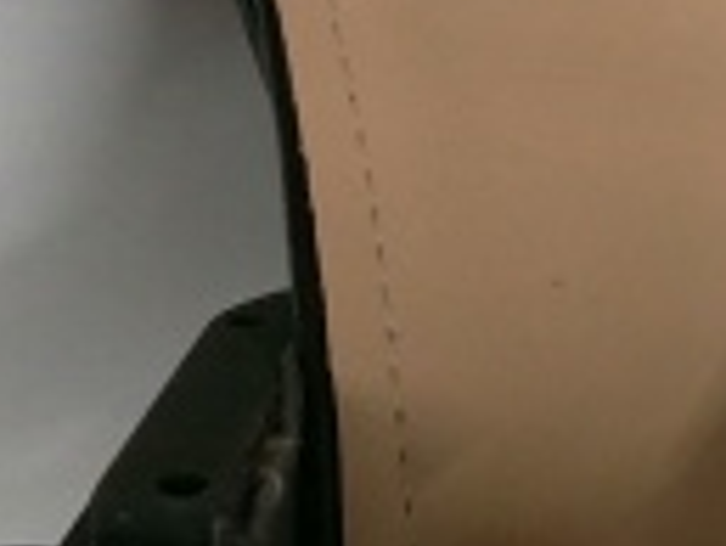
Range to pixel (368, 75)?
Depth: 9 cm.
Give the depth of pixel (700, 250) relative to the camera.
Roughly 9 cm from the viewpoint.
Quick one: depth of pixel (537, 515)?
The camera is 8 cm from pixel (537, 515).
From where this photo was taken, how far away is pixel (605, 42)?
I'd say 9 cm.
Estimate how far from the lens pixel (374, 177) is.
Approximately 9 cm.
